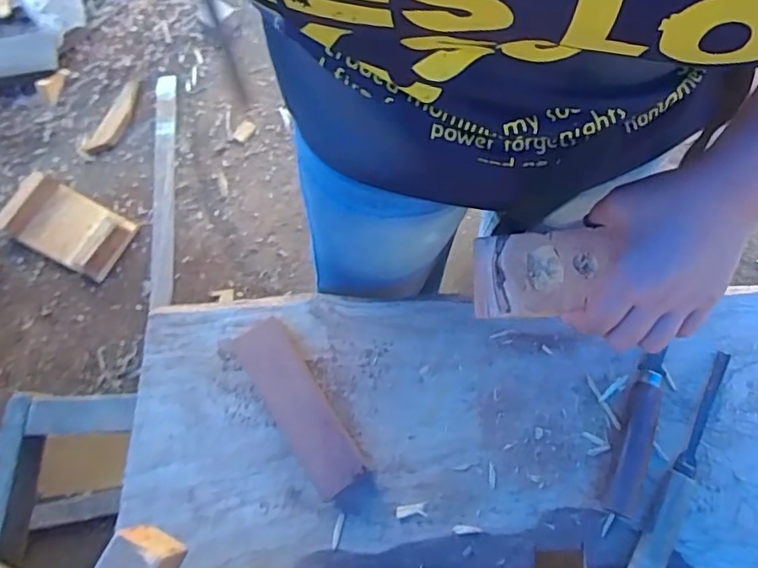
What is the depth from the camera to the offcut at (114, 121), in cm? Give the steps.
Edge pixels: (139, 81), (86, 154)
Physical size across the line of sight ≈ 21.7 cm
Size in pixels = sqrt((139 - 86)^2 + (154 - 81)^2) = 90 px
Focal length ≈ 590 px
Distance from the camera = focal length * physical size / size in pixels = 590 * 21.7 / 90 = 142.3 cm
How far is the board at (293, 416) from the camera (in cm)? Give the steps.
Edge pixels: (250, 326), (351, 487)
Physical size across the line of sight ≈ 19.0 cm
Size in pixels = sqrt((351 - 250)^2 + (487 - 326)^2) = 190 px
Distance from the camera = focal length * physical size / size in pixels = 590 * 19.0 / 190 = 59.0 cm
